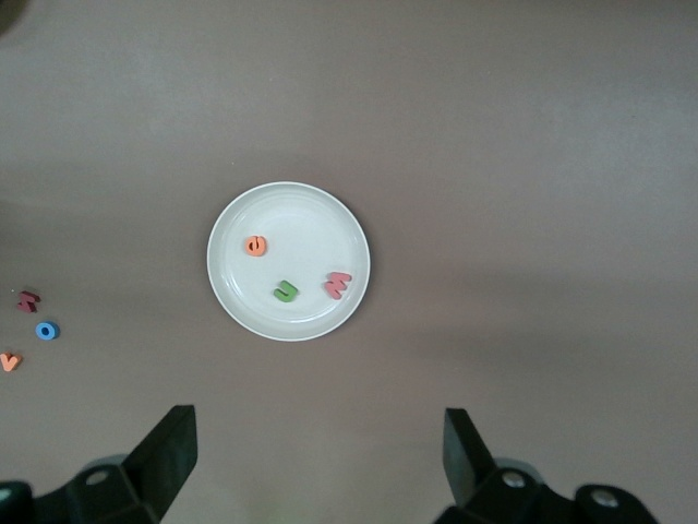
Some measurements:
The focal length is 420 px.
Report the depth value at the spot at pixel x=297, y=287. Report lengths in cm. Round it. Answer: ~54 centimeters
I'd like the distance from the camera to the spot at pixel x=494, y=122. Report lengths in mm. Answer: ~496 millimeters
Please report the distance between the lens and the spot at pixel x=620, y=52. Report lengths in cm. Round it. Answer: ~48 centimeters
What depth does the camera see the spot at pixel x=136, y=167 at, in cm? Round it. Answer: ~52 centimeters
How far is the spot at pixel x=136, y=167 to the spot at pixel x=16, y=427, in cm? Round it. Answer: ~42 centimeters
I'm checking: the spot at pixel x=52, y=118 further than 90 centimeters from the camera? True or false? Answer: False
